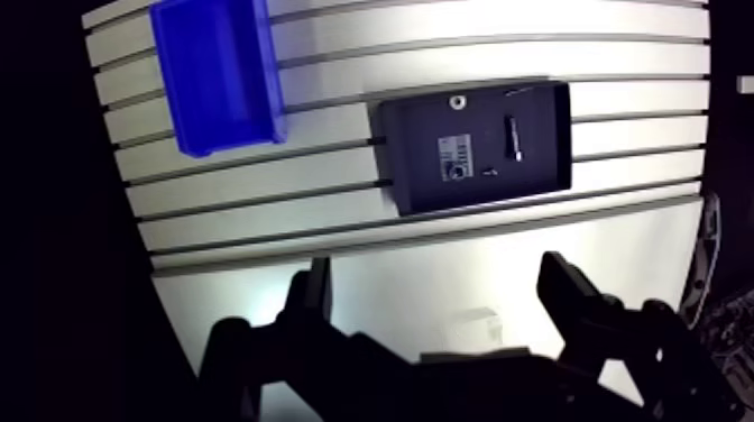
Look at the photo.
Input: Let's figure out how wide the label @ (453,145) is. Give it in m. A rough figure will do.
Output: 0.04m
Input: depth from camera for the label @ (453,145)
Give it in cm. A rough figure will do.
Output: 46cm
